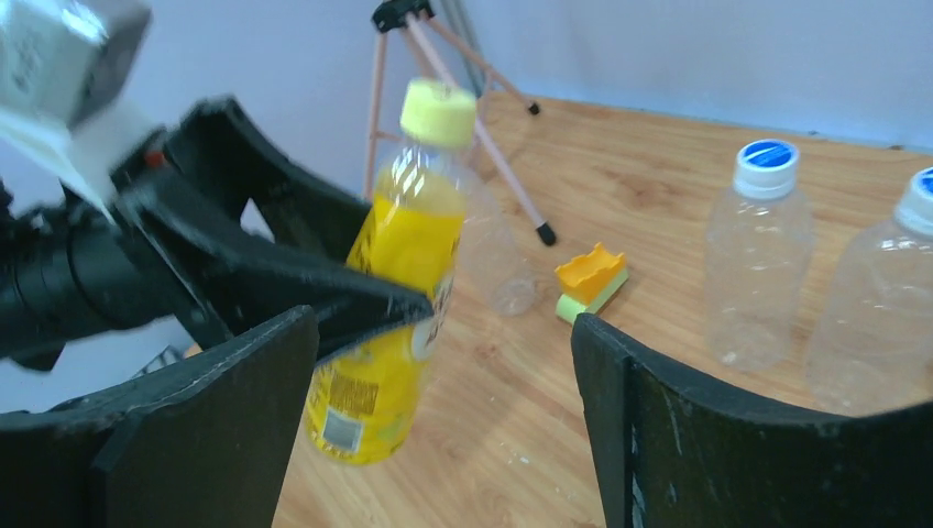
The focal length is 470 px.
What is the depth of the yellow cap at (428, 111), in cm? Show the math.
True span ≈ 2.9 cm
Edge pixels: (404, 105), (473, 122)
Span in the image = √((473 - 404)² + (122 - 105)²) = 71 px
Depth = focal length · true span / span in the image = 470 · 2.9 / 71 = 19.2 cm
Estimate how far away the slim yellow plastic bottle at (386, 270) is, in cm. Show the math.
True span ≈ 5.0 cm
Edge pixels: (347, 259), (450, 289)
Span in the image = √((450 - 347)² + (289 - 259)²) = 107 px
Depth = focal length · true span / span in the image = 470 · 5.0 / 107 = 22.0 cm
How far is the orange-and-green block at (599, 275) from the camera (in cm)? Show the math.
True span ≈ 7.8 cm
Edge pixels: (558, 300), (625, 260)
Span in the image = √((625 - 558)² + (300 - 260)²) = 78 px
Depth = focal length · true span / span in the image = 470 · 7.8 / 78 = 47.0 cm
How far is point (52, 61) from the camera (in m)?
0.144
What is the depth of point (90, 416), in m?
0.065
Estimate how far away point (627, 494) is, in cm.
9.6
